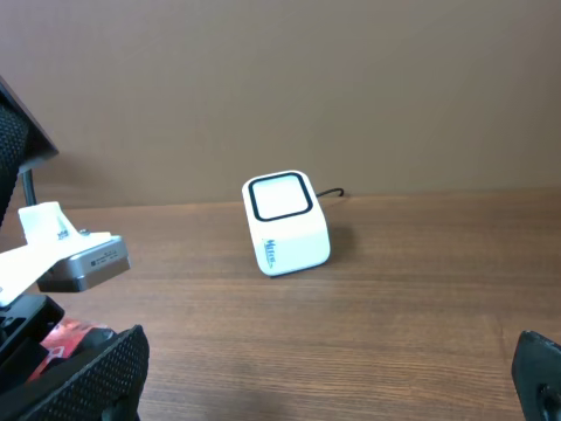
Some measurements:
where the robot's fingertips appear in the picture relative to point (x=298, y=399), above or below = above
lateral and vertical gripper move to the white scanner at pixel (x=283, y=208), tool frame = left 6 centimeters, then down 12 centimeters
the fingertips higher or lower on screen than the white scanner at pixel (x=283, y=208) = lower
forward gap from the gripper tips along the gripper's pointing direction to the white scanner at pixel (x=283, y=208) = 35 centimeters
